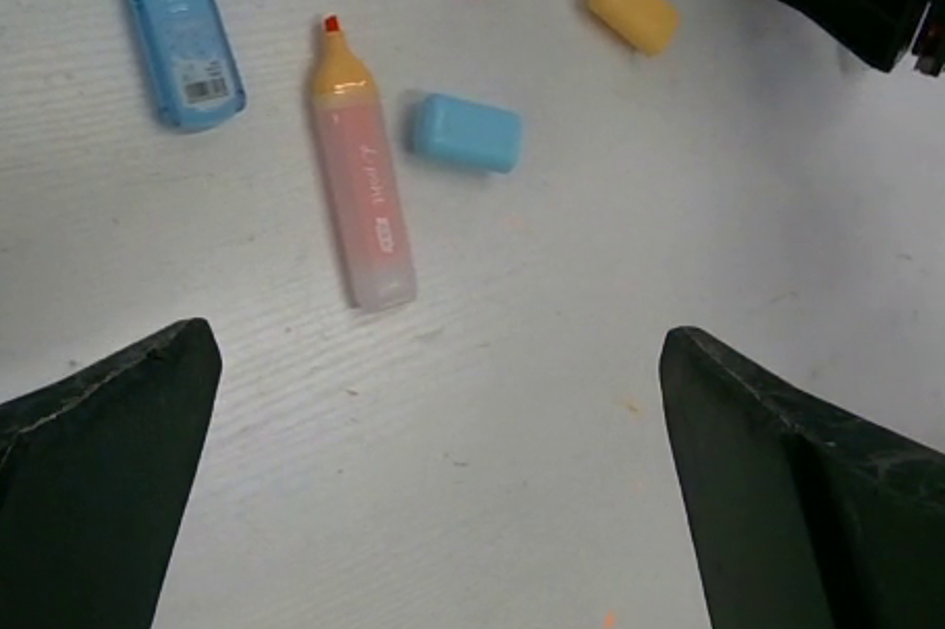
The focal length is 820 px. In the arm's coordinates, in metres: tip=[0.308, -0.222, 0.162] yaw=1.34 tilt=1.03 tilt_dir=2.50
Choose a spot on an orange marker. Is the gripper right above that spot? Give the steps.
Orange marker: pixel (347, 108)
Spot straight below the gripper: (214, 307)
Error right in the image ≈ 0.041 m
Error up in the image ≈ 0.067 m
Image right, in the arm's axes = (cos(yaw), sin(yaw)) = (cos(1.34), sin(1.34)) = (0.229, 0.973)
Image up, in the arm's axes = (-sin(yaw), cos(yaw)) = (-0.973, 0.229)
Move = error right × image right + error up × image up = 0.041 × (0.229, 0.973) + 0.067 × (-0.973, 0.229) = (-0.056, 0.055) m
New position = tip + move = (0.308, -0.222) + (-0.056, 0.055) = (0.252, -0.167) m
Length of the move = √((-0.056)² + 0.055²) = 0.078 m
Lined up (within 0.02 m)? 0.078 ≥ 0.02, so no
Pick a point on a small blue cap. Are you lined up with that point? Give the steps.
Small blue cap: pixel (464, 133)
Spot straight below the gripper: (214, 307)
Error right in the image ≈ 0.084 m
Error up in the image ≈ 0.062 m
Image right, in the arm's axes = (cos(yaw), sin(yaw)) = (cos(1.34), sin(1.34)) = (0.229, 0.973)
Image up, in the arm's axes = (-sin(yaw), cos(yaw)) = (-0.973, 0.229)
Move = error right × image right + error up × image up = 0.084 × (0.229, 0.973) + 0.062 × (-0.973, 0.229) = (-0.041, 0.096) m
New position = tip + move = (0.308, -0.222) + (-0.041, 0.096) = (0.267, -0.126) m
Length of the move = √((-0.041)² + 0.096²) = 0.104 m
Lined up (within 0.02 m)? 0.104 ≥ 0.02, so no
